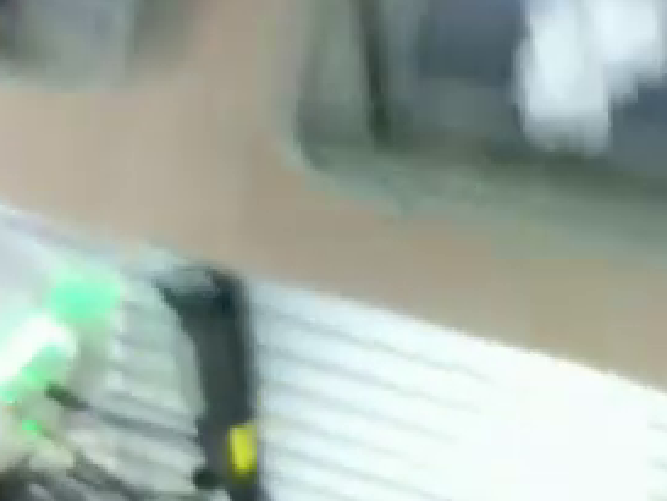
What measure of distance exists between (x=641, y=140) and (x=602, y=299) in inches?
3.24

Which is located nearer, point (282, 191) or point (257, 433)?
point (282, 191)

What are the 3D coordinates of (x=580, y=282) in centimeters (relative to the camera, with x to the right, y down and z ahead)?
(11.5, 1.4, 41.1)

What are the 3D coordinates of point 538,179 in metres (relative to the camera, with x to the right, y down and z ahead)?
(0.082, -0.029, 0.355)

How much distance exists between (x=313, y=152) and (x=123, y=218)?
0.538 feet

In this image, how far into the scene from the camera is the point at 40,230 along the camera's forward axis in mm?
646

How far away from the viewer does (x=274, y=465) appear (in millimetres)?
695

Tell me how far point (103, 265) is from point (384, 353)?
21.3 cm

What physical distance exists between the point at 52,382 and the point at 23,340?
43 mm

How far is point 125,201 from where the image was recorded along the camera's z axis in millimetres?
458

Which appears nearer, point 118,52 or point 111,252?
point 118,52

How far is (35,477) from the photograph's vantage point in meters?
0.754

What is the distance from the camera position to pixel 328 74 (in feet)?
1.115

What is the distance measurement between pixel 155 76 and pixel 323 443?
1.138ft

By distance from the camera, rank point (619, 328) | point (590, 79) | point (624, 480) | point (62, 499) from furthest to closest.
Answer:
point (62, 499), point (624, 480), point (619, 328), point (590, 79)

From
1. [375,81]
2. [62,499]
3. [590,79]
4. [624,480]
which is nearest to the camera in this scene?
[590,79]

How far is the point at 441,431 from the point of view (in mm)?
639

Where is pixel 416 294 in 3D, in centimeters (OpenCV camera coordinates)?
(4.0, 2.1, 43.6)

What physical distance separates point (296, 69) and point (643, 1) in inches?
5.38

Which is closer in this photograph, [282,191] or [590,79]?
[590,79]

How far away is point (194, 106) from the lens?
42.7 centimetres

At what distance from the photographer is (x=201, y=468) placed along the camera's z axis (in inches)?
26.65

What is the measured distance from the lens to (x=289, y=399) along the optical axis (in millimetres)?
664
